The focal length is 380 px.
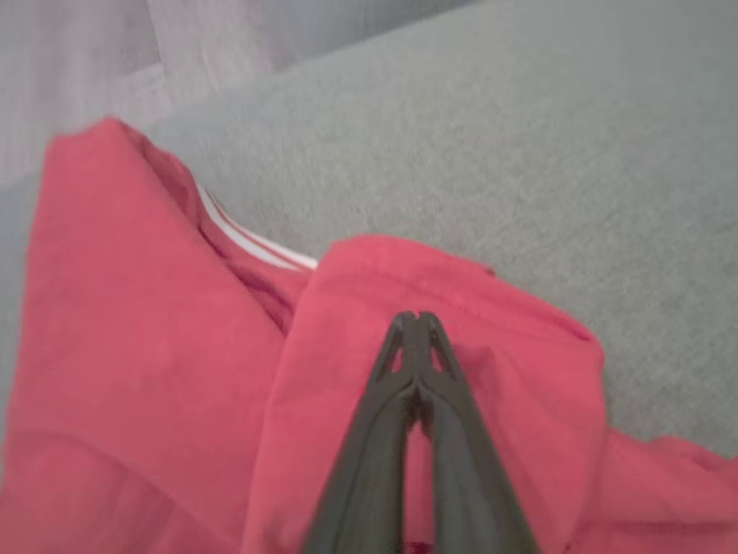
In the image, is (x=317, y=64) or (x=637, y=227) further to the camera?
(x=317, y=64)

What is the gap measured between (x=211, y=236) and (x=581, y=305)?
15.9 centimetres

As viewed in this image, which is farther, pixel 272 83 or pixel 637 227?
pixel 272 83

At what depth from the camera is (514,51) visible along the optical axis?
225mm

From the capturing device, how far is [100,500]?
0.10m

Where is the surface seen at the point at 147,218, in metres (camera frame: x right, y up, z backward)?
(-0.077, 0.020, -0.142)

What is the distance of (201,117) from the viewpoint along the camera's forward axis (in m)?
0.25

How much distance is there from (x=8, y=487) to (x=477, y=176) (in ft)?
0.65

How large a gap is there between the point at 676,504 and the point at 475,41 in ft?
0.86

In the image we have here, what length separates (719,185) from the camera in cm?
15.5

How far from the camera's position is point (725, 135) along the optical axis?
16.7 cm

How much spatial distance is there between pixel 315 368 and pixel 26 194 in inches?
9.73

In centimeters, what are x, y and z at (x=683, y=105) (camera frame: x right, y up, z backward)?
(16.6, 9.2, -18.0)

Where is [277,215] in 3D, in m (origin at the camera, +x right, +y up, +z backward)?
(-0.044, 0.030, -0.192)

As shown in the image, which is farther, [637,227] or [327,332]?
[637,227]

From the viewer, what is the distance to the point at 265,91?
251 millimetres

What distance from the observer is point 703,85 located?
18.5 centimetres

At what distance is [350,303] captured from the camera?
0.427ft

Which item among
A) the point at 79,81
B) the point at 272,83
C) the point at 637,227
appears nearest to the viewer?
the point at 637,227

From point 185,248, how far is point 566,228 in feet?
0.50

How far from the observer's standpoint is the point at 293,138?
8.65 inches

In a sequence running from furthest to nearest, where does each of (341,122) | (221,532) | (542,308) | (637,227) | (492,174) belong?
(341,122) > (492,174) > (637,227) > (542,308) > (221,532)

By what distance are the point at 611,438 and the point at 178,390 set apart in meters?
0.13
